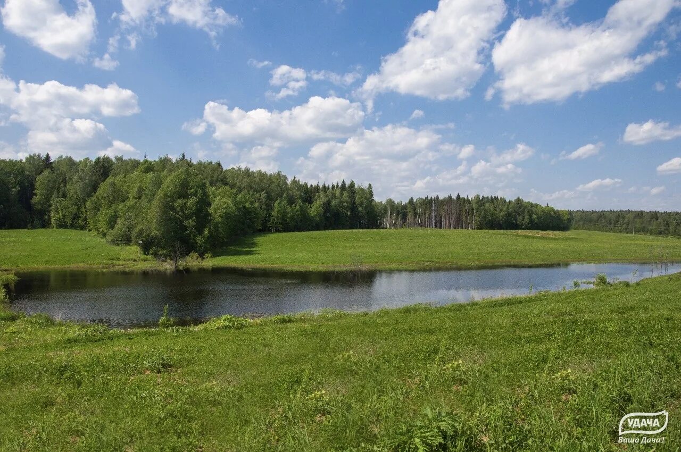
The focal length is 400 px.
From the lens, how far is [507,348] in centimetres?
1410

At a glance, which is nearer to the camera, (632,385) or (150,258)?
(632,385)

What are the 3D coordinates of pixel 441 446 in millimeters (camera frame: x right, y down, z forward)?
(1835, 4024, 7348)

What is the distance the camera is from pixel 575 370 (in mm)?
10914

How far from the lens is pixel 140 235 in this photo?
7881 centimetres

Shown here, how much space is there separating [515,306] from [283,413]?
21254mm

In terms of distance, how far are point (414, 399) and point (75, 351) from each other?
15292mm

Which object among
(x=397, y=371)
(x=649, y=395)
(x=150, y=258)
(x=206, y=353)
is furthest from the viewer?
(x=150, y=258)

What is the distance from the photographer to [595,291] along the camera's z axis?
32.6 m

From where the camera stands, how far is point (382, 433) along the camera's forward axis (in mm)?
8328

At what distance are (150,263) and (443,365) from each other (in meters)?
72.1

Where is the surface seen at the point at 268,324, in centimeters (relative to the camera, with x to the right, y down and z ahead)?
(-459, 625, 2570)

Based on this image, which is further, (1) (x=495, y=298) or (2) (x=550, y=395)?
(1) (x=495, y=298)

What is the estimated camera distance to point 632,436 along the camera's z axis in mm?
7434

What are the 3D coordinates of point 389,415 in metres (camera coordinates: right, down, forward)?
(1.09, 4.26, 9.05)

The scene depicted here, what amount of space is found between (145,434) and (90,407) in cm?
295

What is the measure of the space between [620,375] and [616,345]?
4.00 m

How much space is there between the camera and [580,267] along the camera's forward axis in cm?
7100

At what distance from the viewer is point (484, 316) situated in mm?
22062

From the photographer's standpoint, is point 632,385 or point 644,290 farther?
point 644,290

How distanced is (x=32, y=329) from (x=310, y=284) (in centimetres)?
3156

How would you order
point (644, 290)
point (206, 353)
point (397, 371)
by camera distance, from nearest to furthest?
point (397, 371) < point (206, 353) < point (644, 290)

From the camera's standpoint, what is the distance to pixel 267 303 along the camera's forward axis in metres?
38.5
